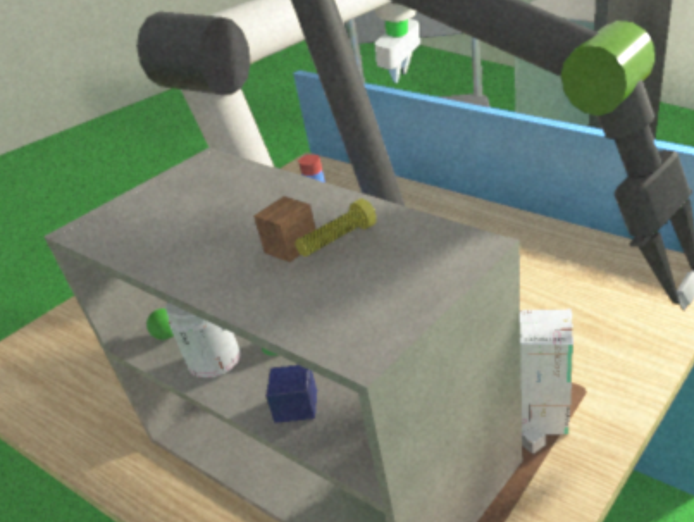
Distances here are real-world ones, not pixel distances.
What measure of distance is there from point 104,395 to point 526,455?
0.655 meters

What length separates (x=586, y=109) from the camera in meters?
0.764

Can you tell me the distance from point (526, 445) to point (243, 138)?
0.625 m

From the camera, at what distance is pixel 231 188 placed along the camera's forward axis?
2.912 ft

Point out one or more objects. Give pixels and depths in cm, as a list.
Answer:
- box (546, 369): 85.8 cm
- bolt (338, 228): 73.7 cm
- block (285, 226): 71.7 cm
- jar (202, 343): 82.9 cm

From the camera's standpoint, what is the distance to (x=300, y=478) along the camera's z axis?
92.5cm

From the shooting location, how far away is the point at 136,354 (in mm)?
926

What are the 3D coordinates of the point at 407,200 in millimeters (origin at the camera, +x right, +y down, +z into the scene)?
(127, -123, 1498)

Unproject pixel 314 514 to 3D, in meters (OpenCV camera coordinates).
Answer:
(-0.041, 0.314, 0.874)

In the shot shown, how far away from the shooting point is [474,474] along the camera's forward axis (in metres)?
0.786

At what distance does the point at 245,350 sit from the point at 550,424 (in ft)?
1.339

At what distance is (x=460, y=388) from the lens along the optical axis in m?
0.697

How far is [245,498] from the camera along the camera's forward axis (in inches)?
36.27

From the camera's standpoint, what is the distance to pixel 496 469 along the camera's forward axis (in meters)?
0.834
